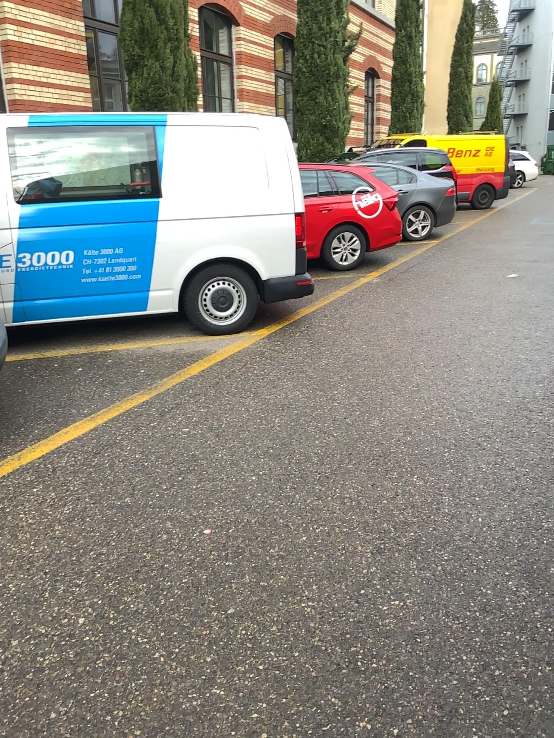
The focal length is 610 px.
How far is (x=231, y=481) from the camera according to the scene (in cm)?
305

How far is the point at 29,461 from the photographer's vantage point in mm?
3285

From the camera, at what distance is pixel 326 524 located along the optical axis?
2678mm

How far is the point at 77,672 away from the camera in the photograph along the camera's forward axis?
6.35ft

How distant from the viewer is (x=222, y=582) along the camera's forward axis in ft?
7.59

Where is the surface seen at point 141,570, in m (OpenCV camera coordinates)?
(-0.52, 0.82, 2.39)

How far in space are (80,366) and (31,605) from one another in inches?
108

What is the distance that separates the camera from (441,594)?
2.24 m

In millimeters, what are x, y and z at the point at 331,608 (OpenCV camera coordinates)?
(199, 877, 2176)

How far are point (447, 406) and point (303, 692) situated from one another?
2.39 m

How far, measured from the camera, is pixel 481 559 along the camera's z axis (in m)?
2.43

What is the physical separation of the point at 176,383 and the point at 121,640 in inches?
96.9

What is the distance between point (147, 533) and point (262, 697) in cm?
100

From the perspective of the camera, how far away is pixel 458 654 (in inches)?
77.7

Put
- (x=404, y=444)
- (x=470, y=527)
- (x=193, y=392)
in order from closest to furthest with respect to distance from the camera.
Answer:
(x=470, y=527), (x=404, y=444), (x=193, y=392)

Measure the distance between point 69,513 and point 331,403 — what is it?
1.81m

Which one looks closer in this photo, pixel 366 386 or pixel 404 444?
pixel 404 444

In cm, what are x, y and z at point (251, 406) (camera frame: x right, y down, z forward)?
(-16, 29, 395)

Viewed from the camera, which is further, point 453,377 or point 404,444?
point 453,377

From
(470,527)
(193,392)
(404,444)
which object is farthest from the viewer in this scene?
(193,392)

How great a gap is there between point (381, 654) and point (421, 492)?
105 centimetres

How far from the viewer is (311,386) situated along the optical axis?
428 cm

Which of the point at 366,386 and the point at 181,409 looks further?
the point at 366,386
